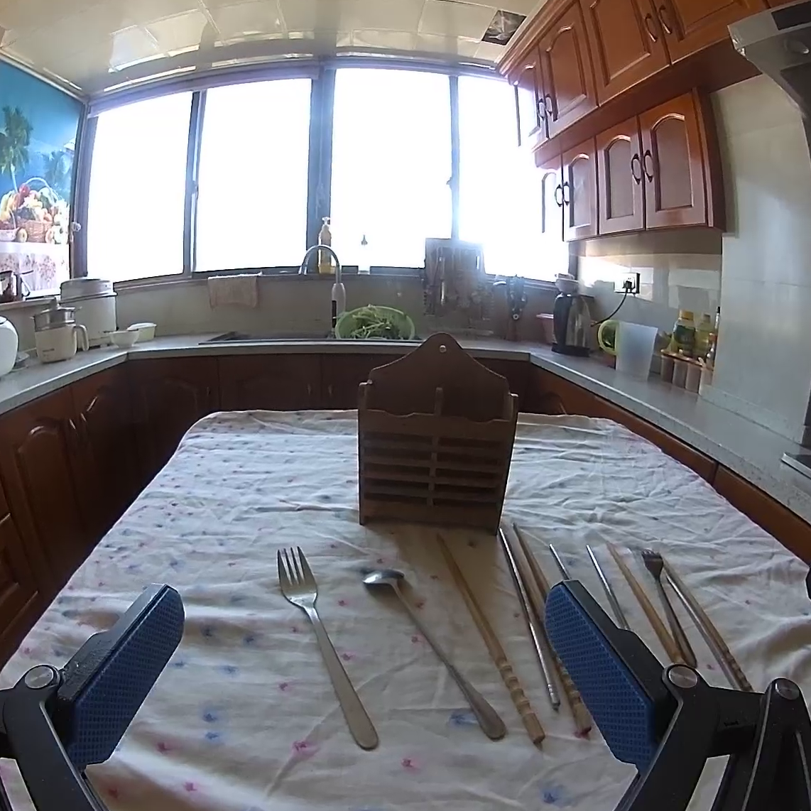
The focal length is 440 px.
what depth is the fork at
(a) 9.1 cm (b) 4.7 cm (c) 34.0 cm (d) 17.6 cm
c
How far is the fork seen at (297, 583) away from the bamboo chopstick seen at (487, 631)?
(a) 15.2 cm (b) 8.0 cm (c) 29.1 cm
a
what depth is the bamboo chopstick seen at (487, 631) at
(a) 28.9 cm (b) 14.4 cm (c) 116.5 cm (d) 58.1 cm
a
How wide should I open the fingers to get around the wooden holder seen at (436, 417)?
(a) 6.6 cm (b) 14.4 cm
b
